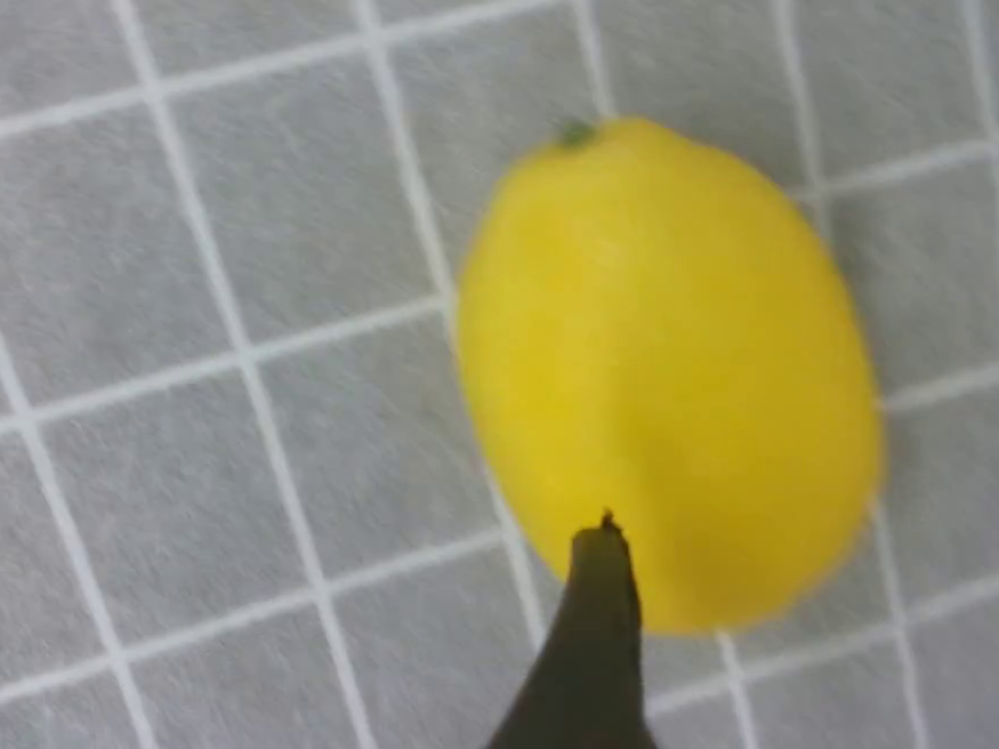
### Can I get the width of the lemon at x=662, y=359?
I'd put it at 6.2 cm.

